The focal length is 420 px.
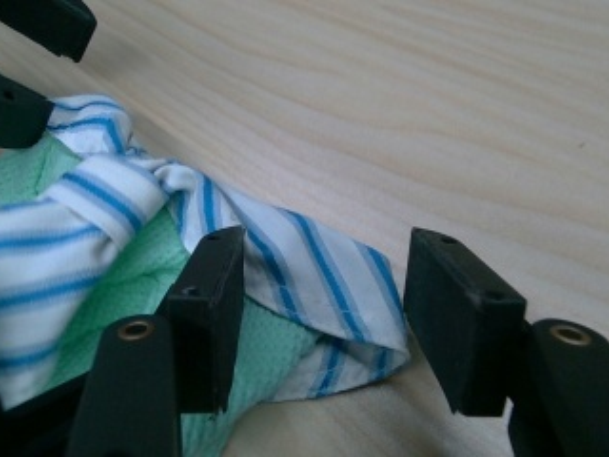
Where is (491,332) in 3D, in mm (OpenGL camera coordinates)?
(30, -17, -68)

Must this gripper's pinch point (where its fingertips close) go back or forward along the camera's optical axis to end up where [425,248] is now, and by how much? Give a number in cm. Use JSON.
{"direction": "back", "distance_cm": 2.6}

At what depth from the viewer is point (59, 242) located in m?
0.09

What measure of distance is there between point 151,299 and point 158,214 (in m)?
0.02

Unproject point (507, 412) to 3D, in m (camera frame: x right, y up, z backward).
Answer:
(0.046, -0.041, -0.095)

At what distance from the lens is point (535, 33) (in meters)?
0.17

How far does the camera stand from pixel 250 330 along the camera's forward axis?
3.68 inches

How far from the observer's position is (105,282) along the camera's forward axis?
10.3 centimetres

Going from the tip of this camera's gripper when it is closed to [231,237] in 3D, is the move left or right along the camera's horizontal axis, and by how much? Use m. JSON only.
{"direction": "left", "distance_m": 0.019}

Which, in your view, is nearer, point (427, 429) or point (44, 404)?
point (44, 404)

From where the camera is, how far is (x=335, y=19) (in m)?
0.19

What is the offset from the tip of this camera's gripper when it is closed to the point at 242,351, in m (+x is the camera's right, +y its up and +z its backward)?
(-0.017, -0.021, 0.021)

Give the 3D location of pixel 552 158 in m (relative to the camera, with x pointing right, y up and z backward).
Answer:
(0.082, 0.023, -0.140)

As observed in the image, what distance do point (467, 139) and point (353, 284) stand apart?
0.266 ft

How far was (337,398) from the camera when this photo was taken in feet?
0.36

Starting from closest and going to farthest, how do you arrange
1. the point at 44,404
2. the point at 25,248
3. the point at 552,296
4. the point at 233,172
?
the point at 44,404 → the point at 25,248 → the point at 552,296 → the point at 233,172

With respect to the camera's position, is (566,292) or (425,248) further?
(566,292)

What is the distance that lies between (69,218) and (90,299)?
0.02 m

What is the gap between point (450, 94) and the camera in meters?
0.16

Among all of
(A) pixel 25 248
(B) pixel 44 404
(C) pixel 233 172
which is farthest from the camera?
(C) pixel 233 172

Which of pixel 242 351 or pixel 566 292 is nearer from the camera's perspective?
pixel 242 351

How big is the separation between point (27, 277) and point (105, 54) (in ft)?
0.49

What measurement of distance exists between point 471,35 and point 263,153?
101 mm

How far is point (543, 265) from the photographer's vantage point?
12.2 cm

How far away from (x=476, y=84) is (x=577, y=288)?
8.3 centimetres

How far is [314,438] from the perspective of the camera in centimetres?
10.6

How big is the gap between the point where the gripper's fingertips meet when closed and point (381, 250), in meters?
0.03
